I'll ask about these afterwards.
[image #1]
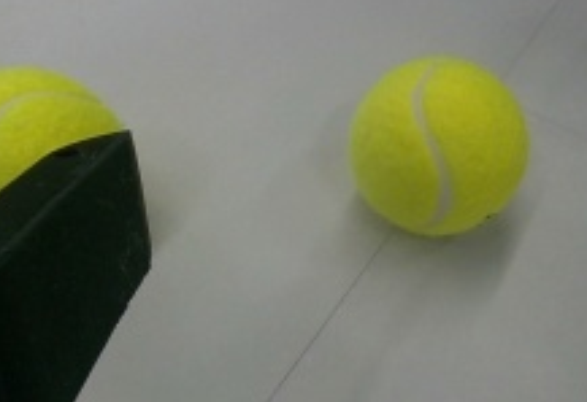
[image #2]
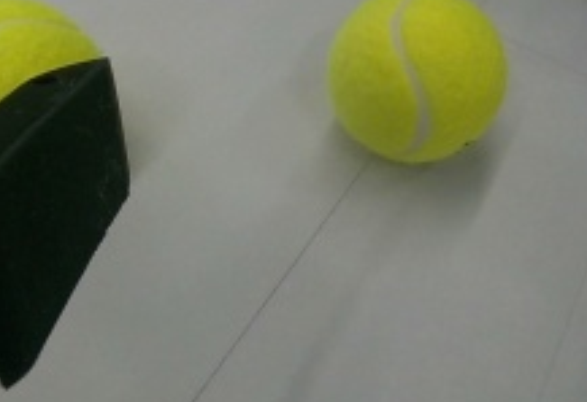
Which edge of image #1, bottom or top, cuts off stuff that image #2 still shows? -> bottom
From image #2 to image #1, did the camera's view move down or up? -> up
